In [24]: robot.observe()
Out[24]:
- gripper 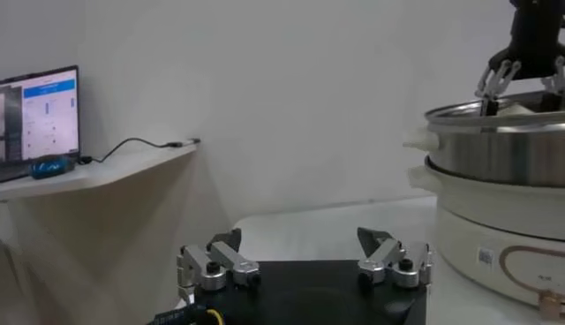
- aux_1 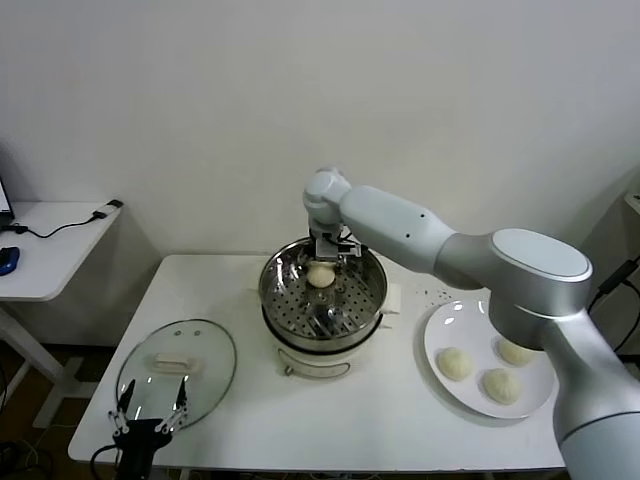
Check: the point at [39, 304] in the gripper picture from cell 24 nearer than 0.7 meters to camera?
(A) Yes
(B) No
B
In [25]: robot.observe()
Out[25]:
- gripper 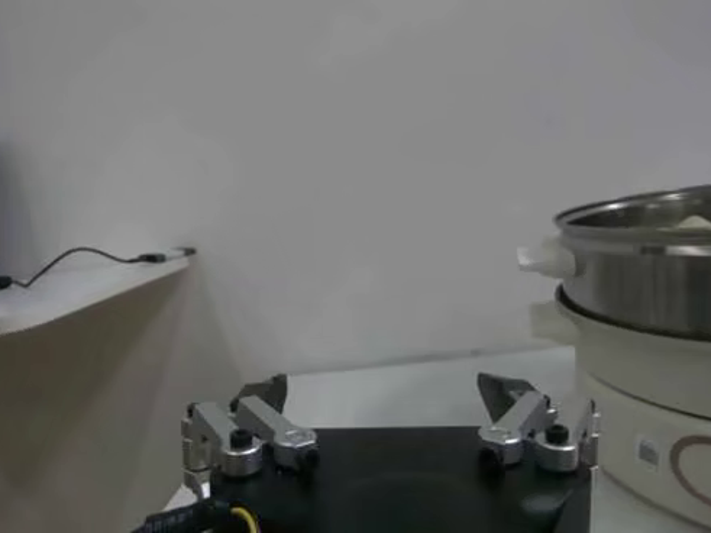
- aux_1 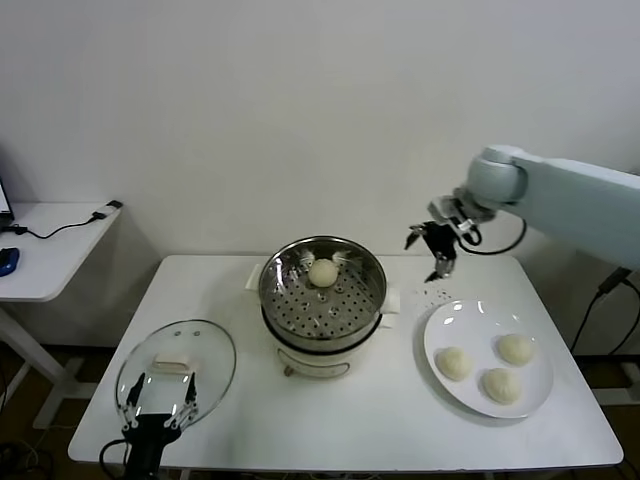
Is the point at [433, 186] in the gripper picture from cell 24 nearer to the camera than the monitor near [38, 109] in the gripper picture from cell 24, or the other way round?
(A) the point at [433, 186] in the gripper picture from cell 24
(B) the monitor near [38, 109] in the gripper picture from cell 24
A
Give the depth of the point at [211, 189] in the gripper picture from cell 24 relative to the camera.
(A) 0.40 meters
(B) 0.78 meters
B
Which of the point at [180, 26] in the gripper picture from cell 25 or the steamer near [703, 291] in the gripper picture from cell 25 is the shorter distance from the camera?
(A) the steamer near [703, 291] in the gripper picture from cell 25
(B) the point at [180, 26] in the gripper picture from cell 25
A
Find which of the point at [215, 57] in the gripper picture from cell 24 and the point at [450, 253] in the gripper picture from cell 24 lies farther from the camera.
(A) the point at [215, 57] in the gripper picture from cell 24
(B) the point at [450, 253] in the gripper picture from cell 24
A
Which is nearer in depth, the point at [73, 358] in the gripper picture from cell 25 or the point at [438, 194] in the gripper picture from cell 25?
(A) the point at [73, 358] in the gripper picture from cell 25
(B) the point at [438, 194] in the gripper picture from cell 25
B
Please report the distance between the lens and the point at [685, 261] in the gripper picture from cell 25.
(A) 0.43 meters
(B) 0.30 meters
B
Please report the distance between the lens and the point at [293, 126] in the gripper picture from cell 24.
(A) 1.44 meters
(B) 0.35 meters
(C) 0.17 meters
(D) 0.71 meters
D
